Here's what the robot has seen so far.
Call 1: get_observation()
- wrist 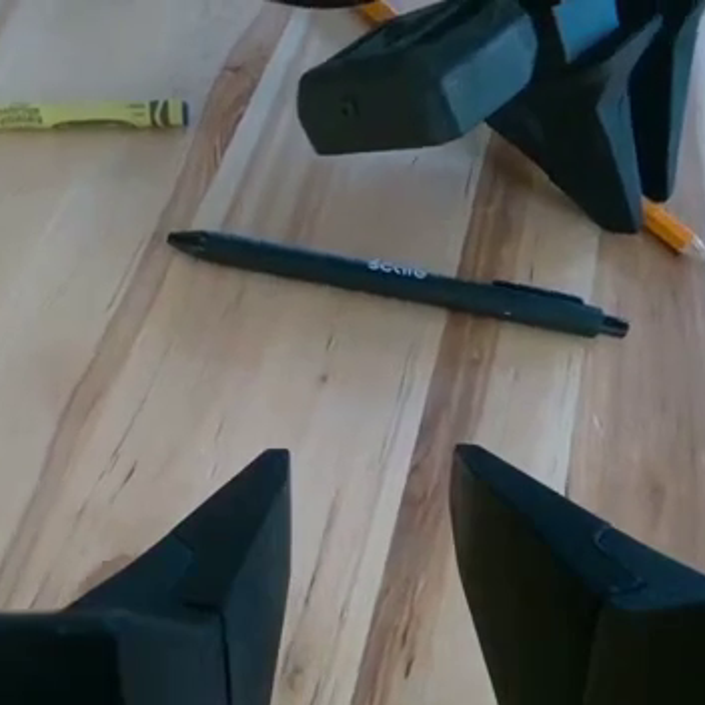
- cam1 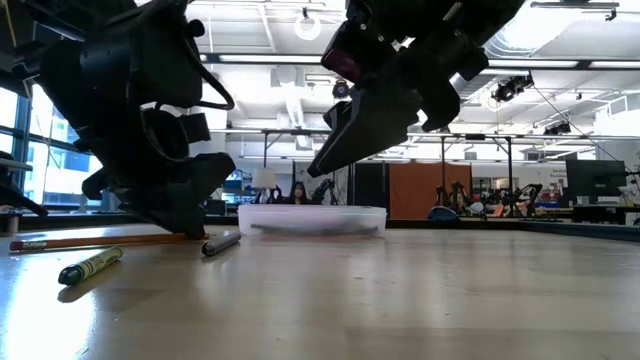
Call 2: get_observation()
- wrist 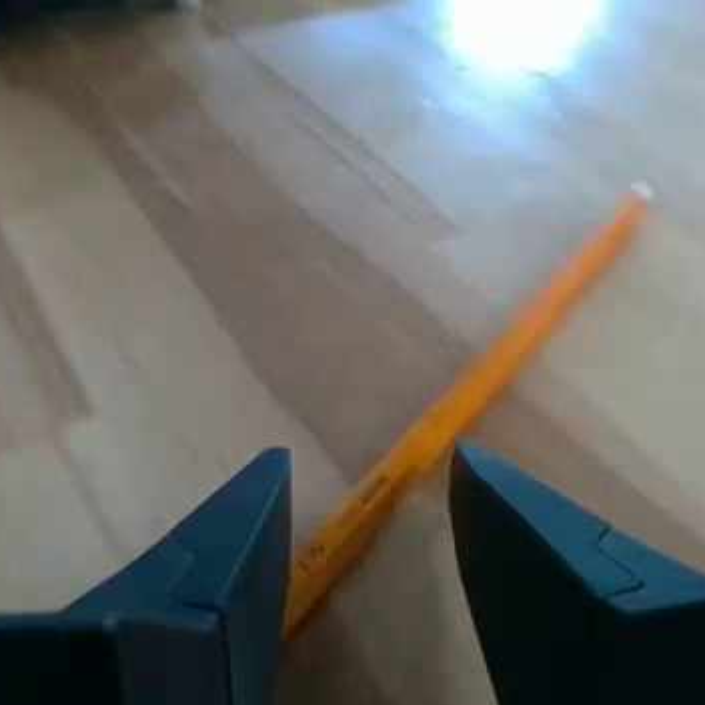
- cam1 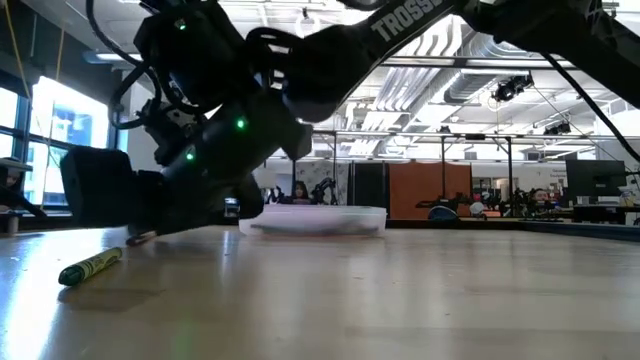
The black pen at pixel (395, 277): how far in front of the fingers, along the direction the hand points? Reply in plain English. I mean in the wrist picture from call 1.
Approximately 10.3 cm.
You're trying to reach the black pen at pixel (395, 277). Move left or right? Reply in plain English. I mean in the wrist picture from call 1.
I'd say right.
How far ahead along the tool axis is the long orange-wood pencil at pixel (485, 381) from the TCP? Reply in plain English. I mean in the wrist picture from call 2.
Roughly 2.3 cm.
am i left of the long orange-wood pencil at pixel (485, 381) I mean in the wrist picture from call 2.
Yes
